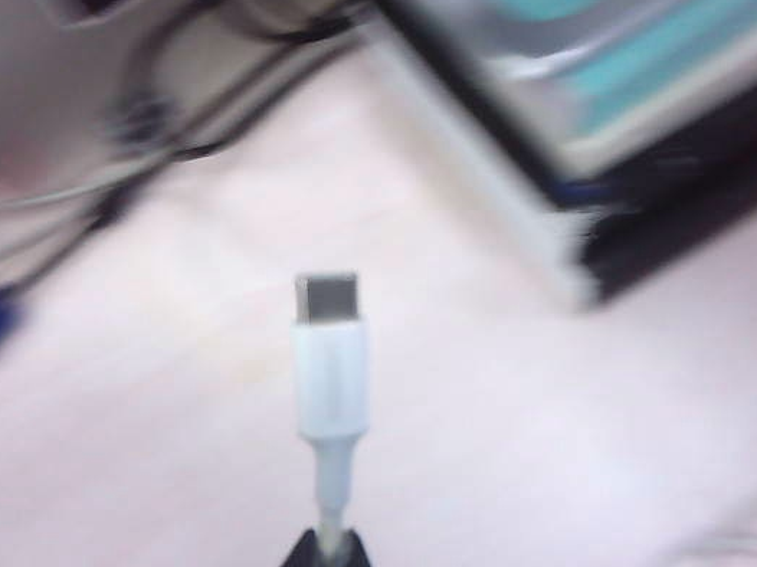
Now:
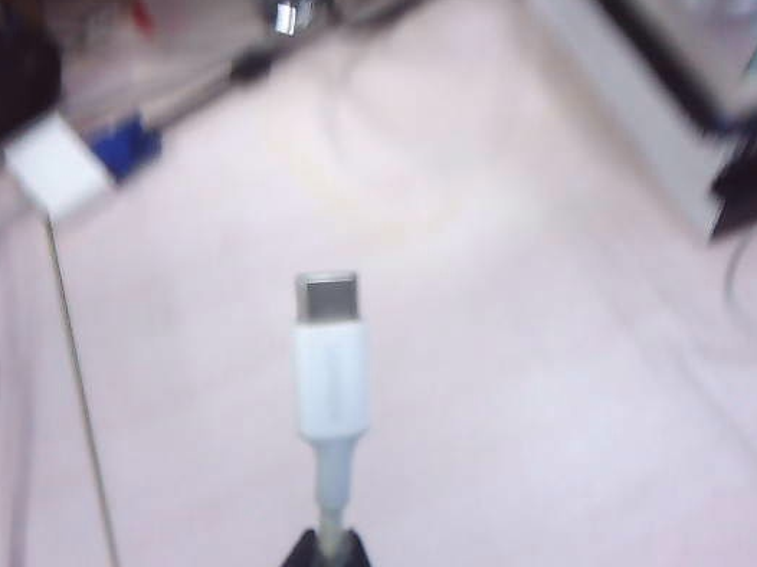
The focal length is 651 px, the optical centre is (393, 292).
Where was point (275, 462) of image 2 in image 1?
out of view
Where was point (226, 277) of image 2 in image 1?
[94, 445]
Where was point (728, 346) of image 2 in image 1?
[634, 426]
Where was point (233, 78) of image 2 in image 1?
[91, 225]
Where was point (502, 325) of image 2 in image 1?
[389, 447]
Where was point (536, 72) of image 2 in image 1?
[397, 155]
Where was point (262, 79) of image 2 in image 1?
[119, 220]
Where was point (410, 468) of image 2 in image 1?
out of view
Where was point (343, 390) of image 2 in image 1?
moved
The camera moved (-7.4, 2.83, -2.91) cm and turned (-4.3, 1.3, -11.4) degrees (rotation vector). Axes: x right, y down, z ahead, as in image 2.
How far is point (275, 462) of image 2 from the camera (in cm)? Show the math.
In image 1: out of view, so can't triangulate
Depth by eye ≈ 30.5 cm
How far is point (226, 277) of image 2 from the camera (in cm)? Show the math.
In image 1: (94, 445)
Lens distortion: small
Without the rotation = (94, 445) rotated by (4.3, -1.3, 11.4) degrees = (60, 333)
Parallax in x = 60 − 226 = -166 px
Pixels from centre = 60 − 393 = -333 px
Depth = (focal length × move right − pixels from centre × move ahead) ÷ parallax = (651 × (-7.4) − (-333) × (-2.91)) ÷ (-166) = (-4817.4 − 969.03) ÷ (-166) = -5786.43 ÷ (-166) = 34.9 cm
